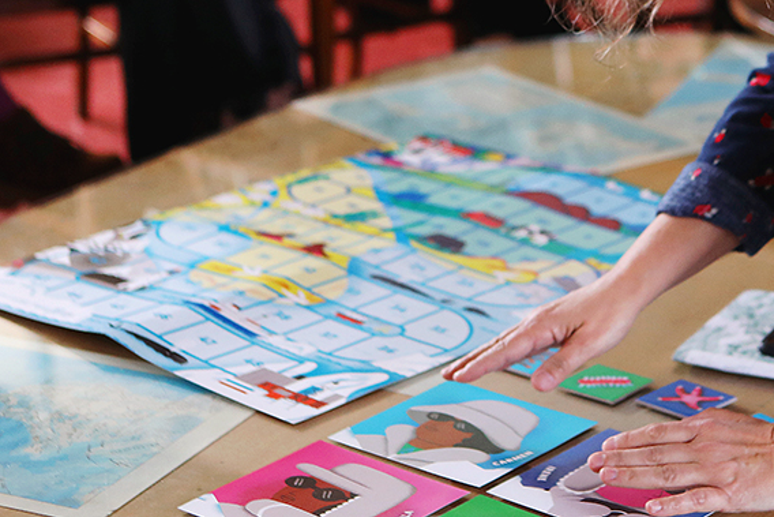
depth of the ankle boot at [22, 160]
[meters]

3.34 m

What depth would a depth sensor at the camera report for the blue card with star at [686, 400] in meters?

1.85 m

